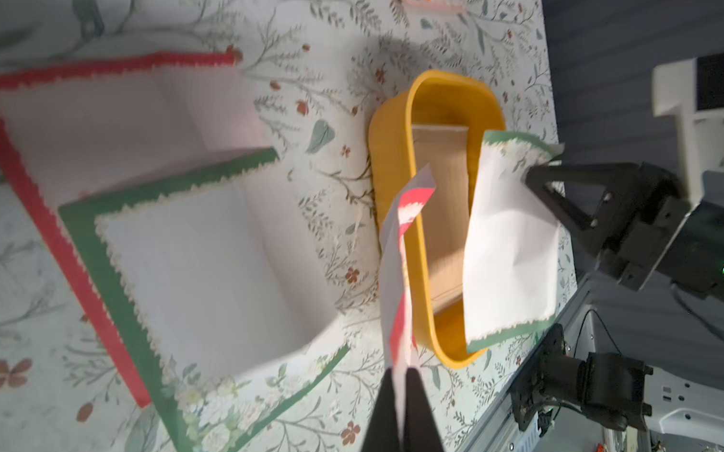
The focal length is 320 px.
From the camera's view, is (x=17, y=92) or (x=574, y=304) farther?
(x=574, y=304)

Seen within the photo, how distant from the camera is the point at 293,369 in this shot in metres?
0.25

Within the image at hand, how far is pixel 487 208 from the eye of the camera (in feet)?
0.78

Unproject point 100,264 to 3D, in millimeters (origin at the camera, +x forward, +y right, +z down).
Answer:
(184, -132, 17)

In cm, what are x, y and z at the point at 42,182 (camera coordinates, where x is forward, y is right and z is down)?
(17.2, -15.0, -2.0)

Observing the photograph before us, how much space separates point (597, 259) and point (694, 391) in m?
0.31

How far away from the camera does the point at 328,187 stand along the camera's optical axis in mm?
271

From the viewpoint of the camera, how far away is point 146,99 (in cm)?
19.3

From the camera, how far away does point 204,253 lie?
21.2cm

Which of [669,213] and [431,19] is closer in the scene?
[669,213]

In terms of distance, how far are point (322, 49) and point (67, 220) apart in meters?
0.20

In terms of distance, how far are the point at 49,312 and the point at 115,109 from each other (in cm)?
9.9

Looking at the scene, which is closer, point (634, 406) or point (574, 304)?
point (634, 406)

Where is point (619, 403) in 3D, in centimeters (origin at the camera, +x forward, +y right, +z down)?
(39.3, 33.2, 21.4)

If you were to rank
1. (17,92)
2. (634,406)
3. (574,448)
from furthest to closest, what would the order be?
(574,448), (634,406), (17,92)

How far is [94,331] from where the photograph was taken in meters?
0.19

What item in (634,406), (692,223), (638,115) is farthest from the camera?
(638,115)

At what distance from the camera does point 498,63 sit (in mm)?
449

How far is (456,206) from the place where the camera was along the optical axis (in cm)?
35.4

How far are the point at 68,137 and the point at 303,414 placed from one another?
0.22 m

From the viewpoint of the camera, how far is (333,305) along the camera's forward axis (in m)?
0.27

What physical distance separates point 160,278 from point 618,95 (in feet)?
2.51

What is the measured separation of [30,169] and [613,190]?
336 mm
